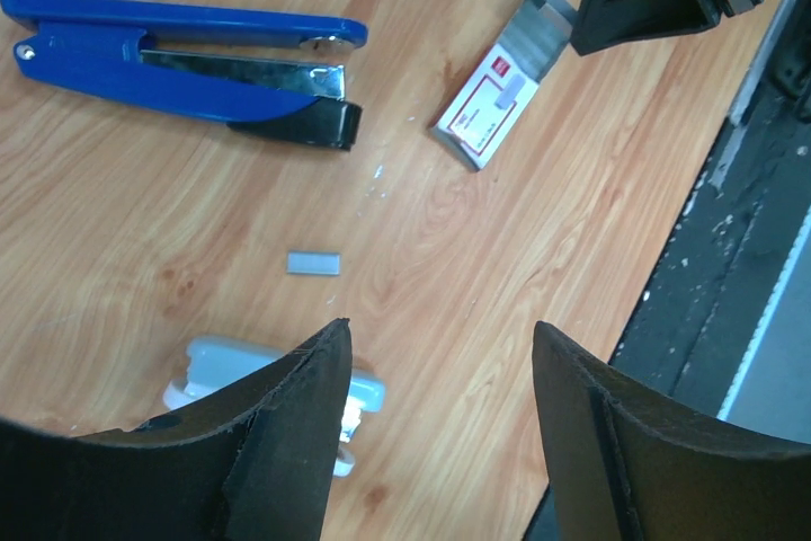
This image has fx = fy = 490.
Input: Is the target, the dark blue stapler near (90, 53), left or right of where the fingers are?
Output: left
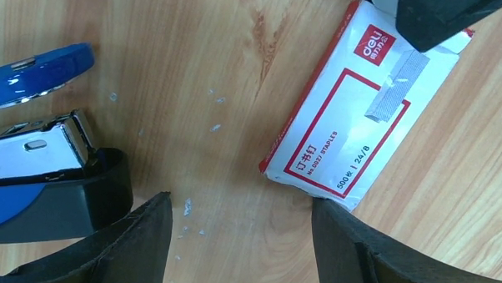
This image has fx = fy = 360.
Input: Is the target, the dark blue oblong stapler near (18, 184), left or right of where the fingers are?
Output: left
